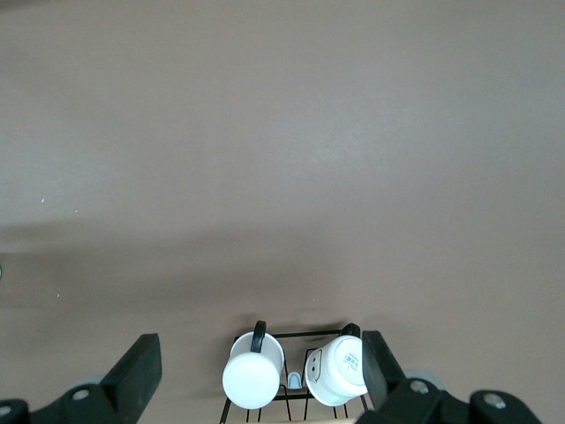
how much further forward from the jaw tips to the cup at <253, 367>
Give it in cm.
Approx. 32.1 centimeters.
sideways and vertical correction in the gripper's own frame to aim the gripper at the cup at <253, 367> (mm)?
It's 32 millimeters to the left and 207 millimeters down in the gripper's frame.
